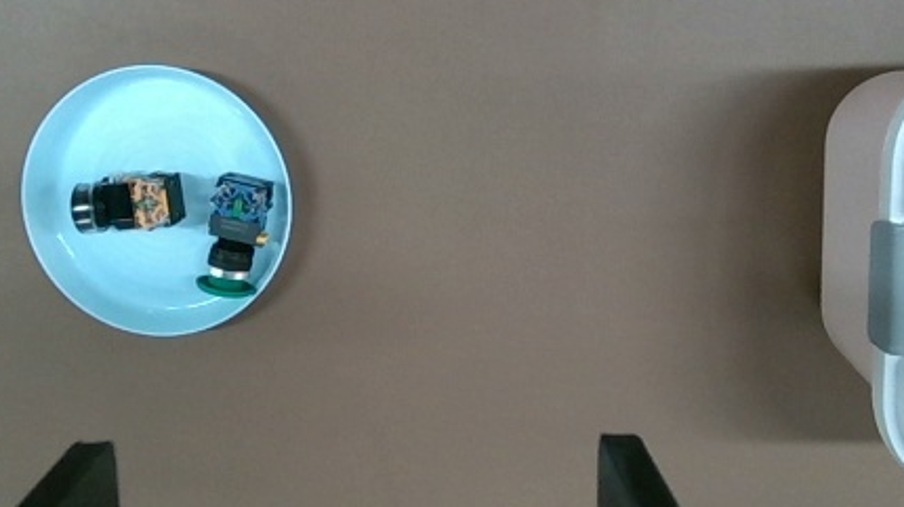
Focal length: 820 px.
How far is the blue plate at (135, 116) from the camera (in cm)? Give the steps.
Real size ~ 18.4 cm
Edge pixels: (64, 293), (249, 107)
Size in pixels = sqrt((249 - 64)**2 + (293 - 107)**2) = 262 px
Depth = focal length * real size / size in pixels = 820 * 18.4 / 262 = 57.6 cm
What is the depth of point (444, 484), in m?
0.58
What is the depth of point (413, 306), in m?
0.56
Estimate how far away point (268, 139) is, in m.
0.54
